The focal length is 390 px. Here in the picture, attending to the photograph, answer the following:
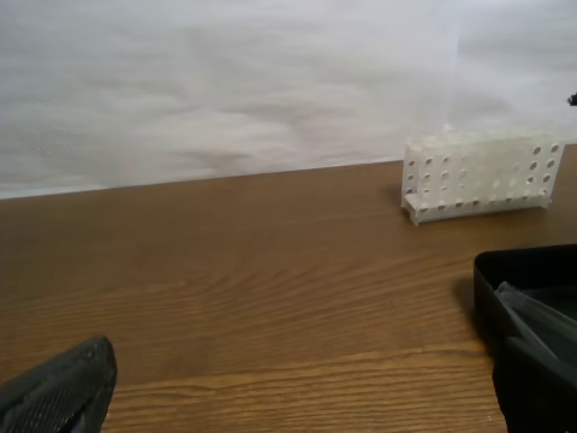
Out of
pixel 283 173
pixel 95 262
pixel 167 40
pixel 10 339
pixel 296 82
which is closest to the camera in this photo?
pixel 10 339

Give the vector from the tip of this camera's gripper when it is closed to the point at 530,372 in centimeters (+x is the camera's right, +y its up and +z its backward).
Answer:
(4.7, 0.3, 1.7)

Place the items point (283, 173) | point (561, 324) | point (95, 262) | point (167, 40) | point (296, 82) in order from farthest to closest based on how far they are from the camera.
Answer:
1. point (283, 173)
2. point (296, 82)
3. point (167, 40)
4. point (95, 262)
5. point (561, 324)

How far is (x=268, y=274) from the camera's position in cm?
40.6

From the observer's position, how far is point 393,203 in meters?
0.512

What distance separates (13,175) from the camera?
23.82 inches

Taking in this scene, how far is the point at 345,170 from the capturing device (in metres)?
0.617

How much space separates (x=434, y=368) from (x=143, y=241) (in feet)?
1.171

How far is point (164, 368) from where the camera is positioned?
1.026 ft

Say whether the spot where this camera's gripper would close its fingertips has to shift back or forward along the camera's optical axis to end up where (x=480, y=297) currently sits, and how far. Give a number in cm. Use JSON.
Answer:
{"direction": "forward", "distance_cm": 22.2}

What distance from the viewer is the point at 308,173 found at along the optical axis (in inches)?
24.36

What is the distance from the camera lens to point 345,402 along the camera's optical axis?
0.272 metres

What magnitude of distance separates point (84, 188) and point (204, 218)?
0.241 meters

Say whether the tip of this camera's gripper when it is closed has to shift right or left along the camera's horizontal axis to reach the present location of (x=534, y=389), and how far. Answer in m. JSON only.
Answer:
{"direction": "right", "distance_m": 0.047}

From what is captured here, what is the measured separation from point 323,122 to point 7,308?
46.0 centimetres

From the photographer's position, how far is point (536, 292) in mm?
344

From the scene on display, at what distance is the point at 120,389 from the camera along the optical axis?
0.982 feet

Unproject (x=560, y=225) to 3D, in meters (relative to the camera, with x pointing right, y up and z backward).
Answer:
(0.317, -0.010, -0.438)

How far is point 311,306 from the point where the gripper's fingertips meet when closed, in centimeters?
26.8

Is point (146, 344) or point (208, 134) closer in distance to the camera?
point (146, 344)

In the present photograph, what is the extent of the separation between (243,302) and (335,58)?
1.233 ft

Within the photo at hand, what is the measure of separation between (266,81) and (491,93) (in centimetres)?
35.1

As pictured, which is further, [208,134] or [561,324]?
[208,134]

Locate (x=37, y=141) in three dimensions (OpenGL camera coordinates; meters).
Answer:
(-0.368, 0.110, -0.583)

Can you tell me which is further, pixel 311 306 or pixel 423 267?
pixel 423 267

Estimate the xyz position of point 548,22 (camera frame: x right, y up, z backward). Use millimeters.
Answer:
(380, 284, -549)

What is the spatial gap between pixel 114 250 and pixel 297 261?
0.726ft
